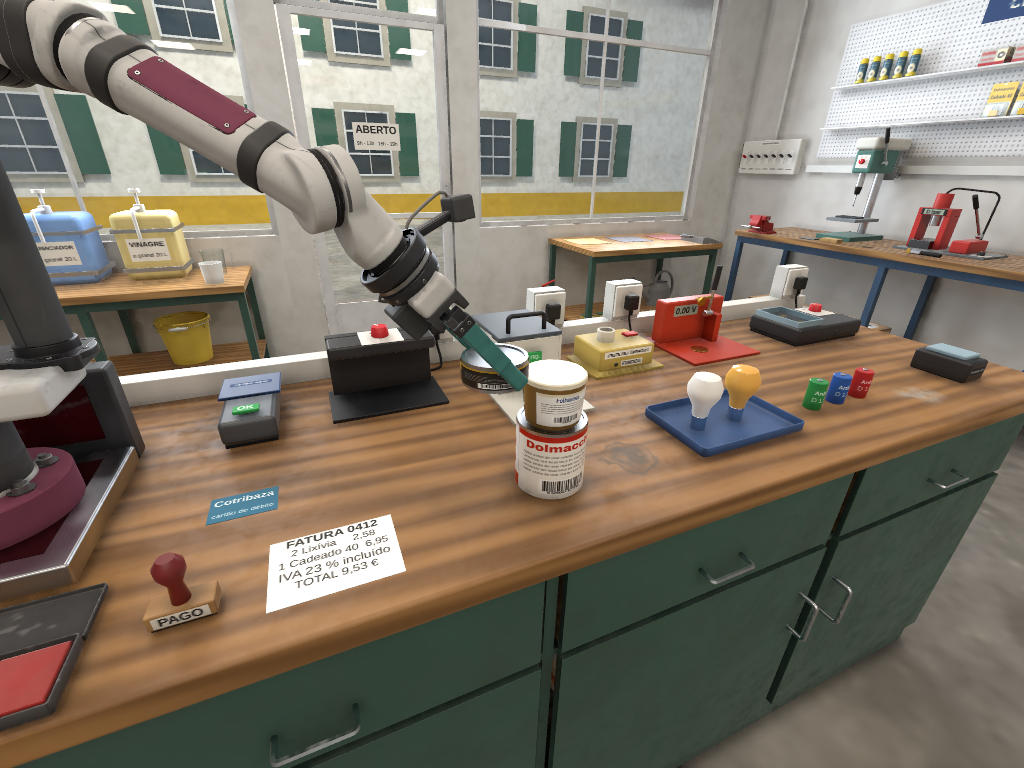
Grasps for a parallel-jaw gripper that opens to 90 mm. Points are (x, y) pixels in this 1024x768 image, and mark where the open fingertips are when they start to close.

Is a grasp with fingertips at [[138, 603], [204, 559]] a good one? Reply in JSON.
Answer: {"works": true}

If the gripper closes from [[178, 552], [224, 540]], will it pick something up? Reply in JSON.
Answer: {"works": false, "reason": "misses"}

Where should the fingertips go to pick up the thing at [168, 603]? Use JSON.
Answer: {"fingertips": [[147, 588], [199, 572]]}

